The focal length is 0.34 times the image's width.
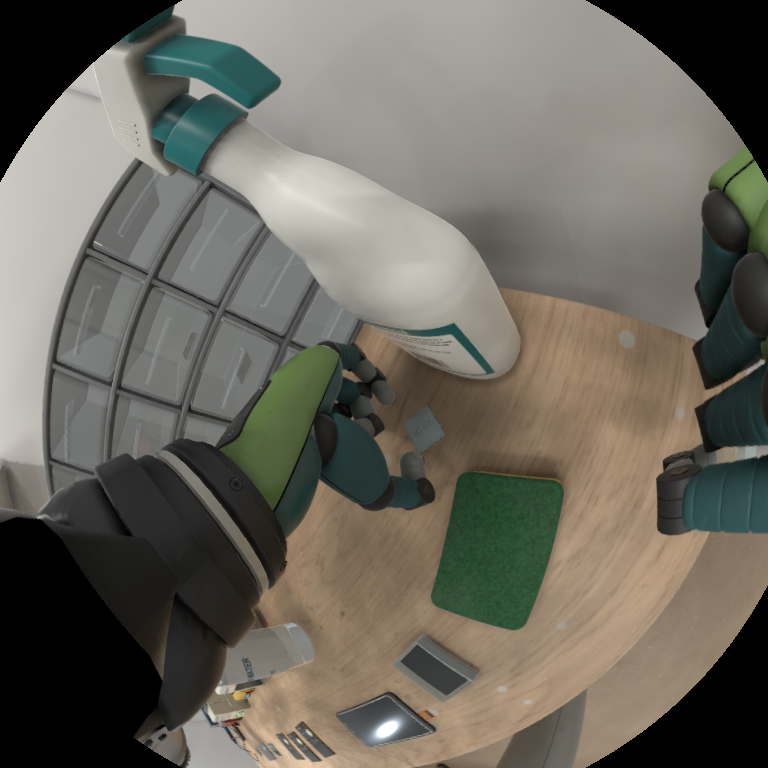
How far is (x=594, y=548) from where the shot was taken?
0.100 meters

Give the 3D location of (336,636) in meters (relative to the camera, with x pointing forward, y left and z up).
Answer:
(0.184, 0.051, -0.272)

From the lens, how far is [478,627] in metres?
0.121

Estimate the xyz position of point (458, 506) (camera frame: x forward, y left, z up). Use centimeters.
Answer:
(13.9, -4.4, -7.3)

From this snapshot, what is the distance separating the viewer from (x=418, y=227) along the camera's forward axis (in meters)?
0.088

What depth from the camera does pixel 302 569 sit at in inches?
9.58

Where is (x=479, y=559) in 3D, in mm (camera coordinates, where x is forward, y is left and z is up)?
(119, -55, -100)

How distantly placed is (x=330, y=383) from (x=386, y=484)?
54mm

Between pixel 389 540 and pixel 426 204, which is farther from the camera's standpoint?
pixel 426 204

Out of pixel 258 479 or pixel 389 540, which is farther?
pixel 389 540

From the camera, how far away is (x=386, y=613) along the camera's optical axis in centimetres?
16.7

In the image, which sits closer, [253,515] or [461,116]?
[253,515]

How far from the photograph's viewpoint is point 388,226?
85 millimetres

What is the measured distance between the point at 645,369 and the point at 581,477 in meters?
0.084

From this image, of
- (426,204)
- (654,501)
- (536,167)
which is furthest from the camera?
(426,204)

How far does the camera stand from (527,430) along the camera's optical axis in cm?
15.5

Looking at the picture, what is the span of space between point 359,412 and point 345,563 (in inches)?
6.37

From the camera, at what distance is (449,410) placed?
0.198 m

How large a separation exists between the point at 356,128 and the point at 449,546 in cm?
33.6

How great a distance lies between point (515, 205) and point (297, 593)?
1.579ft

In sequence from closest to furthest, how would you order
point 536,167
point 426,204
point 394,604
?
point 536,167
point 394,604
point 426,204

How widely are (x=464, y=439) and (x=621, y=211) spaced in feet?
0.743

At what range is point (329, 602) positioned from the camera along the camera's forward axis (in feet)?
0.674
